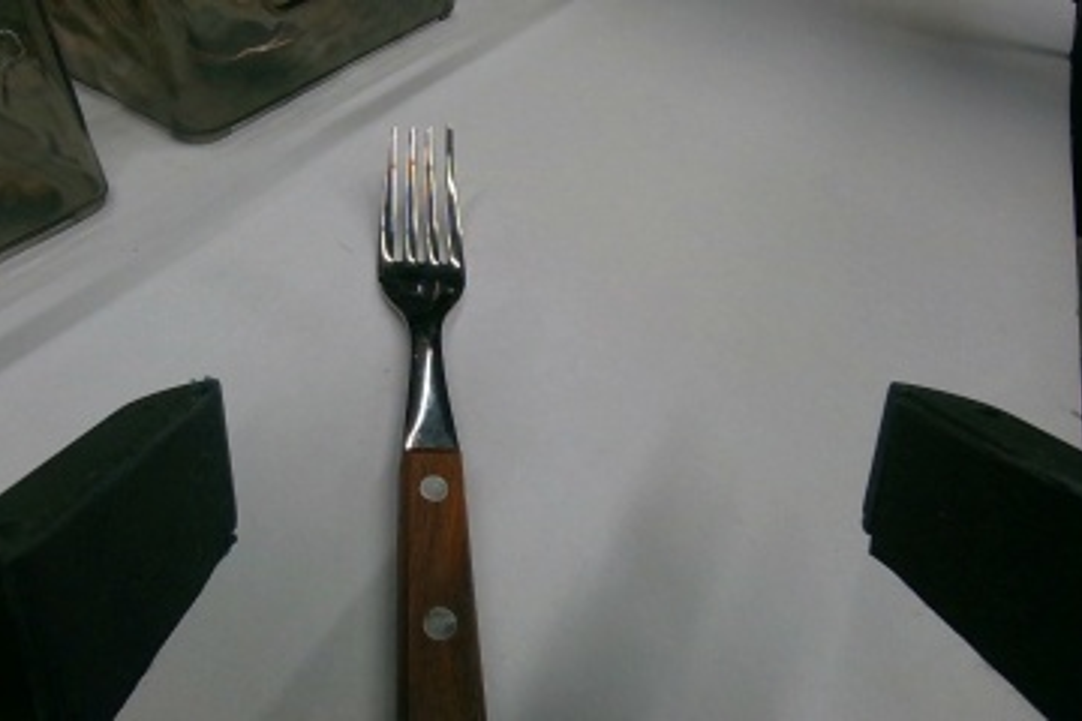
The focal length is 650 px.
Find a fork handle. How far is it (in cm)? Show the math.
Position in the image: (440, 665)
Opposite edges: (400, 589), (469, 583)
Apparent size = √((469 - 400)² + (589 - 583)²) = 69 px
Real size ≈ 1.3 cm
Distance = focal length · real size / apparent size = 650 · 1.3 / 69 = 12.2 cm
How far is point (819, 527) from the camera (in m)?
0.150
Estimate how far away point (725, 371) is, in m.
0.178
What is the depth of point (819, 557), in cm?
14.5
